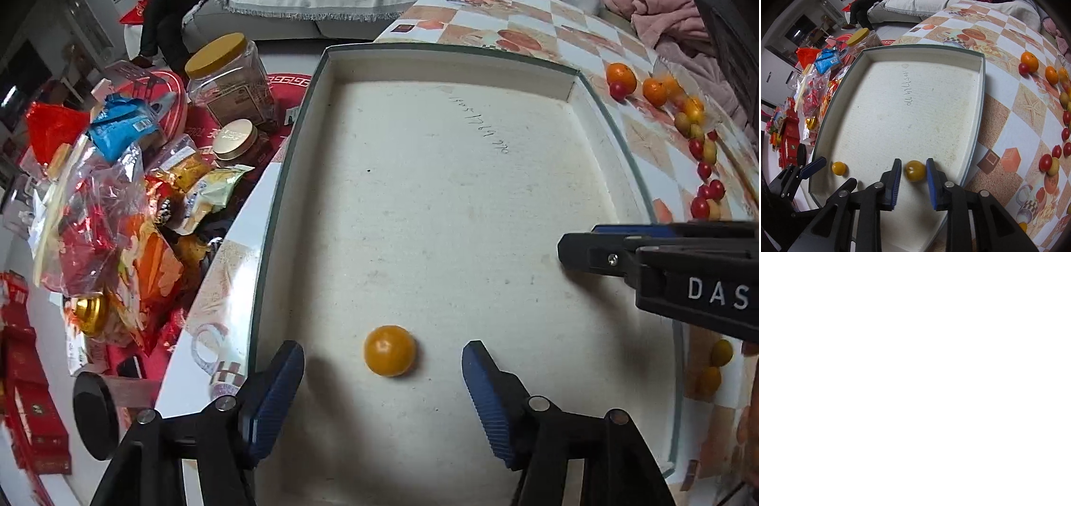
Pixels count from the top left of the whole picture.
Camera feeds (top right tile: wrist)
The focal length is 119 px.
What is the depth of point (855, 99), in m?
0.184
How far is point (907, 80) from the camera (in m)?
0.161
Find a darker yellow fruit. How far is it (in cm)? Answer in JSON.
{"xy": [915, 170], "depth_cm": 11.2}
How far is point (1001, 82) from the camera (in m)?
0.126
